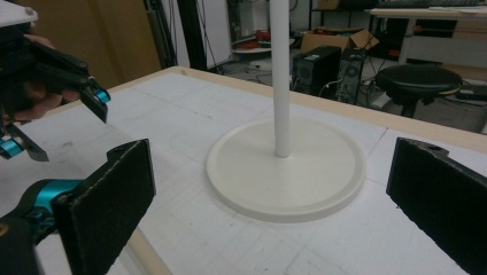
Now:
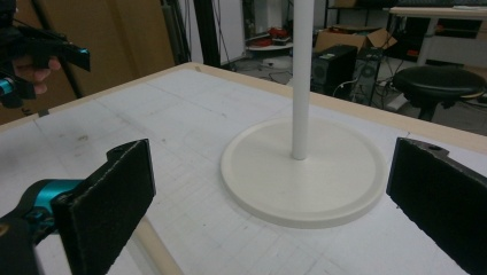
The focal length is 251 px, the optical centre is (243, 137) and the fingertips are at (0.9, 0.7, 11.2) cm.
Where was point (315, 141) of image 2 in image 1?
[298, 139]
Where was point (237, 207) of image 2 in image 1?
[222, 206]
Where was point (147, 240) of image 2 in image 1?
[133, 241]
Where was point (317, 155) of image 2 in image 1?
[300, 152]
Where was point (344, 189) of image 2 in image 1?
[325, 184]
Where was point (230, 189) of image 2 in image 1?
[215, 188]
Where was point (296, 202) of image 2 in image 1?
[280, 198]
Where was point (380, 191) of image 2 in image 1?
[360, 185]
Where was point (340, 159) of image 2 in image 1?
[322, 156]
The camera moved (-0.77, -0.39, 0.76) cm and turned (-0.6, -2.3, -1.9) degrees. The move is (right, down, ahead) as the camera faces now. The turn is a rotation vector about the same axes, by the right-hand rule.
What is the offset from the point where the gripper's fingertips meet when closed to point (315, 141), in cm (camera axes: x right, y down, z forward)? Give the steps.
Match in image 1: (298, 139)
Lens distortion: small
With the camera's turn undone = (298, 139) rotated by (0.6, 2.3, 1.9) degrees = (309, 138)
Disparity in x = 309 - 315 = -6 px, too small to triangulate
Estimated depth ≈ 35.1 cm
Right of the camera = (x - centre x) * depth / focal length = (315 - 243) * 35.1 / 251 = 10.1 cm
Down from the camera = (y - centre y) * depth / focal length = (141 - 137) * 35.1 / 251 = 0.6 cm
From the fingertips = (right, down, depth) - fingertips = (10.1, 0.6, 35.1) - (0.9, 0.7, 11.2) = (9.2, -0.1, 23.9) cm
Would closing now pinch that exact spot? no
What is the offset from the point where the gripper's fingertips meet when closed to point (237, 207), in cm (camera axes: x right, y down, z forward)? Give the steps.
Match in image 1: (222, 206)
Lens distortion: small
With the camera's turn undone = (222, 206) rotated by (0.6, 2.3, 1.9) degrees = (230, 202)
Disparity in x = 230 - 237 = -7 px, too small to triangulate
Estimated depth ≈ 27.9 cm
Right of the camera = (x - centre x) * depth / focal length = (237 - 243) * 27.9 / 251 = -0.7 cm
Down from the camera = (y - centre y) * depth / focal length = (207 - 137) * 27.9 / 251 = 7.8 cm
From the fingertips = (right, down, depth) - fingertips = (-0.7, 7.8, 27.9) - (0.9, 0.7, 11.2) = (-1.6, 7.1, 16.7) cm
Would closing now pinch that exact spot? no
